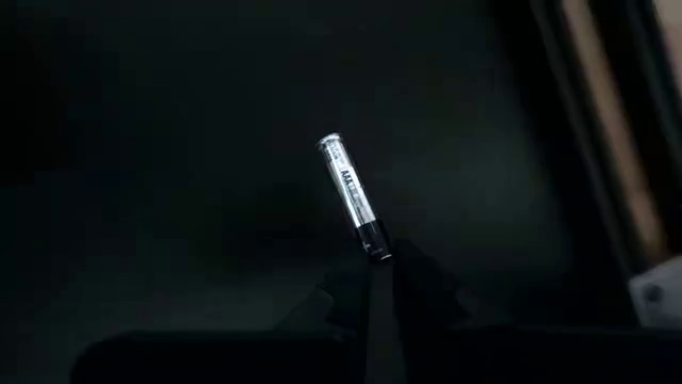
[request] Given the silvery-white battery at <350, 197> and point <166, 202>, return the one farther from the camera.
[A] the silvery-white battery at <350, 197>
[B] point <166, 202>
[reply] [B] point <166, 202>
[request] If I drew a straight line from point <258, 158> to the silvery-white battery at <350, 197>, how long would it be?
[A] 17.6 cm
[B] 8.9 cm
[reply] [B] 8.9 cm
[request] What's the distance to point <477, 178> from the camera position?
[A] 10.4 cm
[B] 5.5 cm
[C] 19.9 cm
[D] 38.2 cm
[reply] [C] 19.9 cm
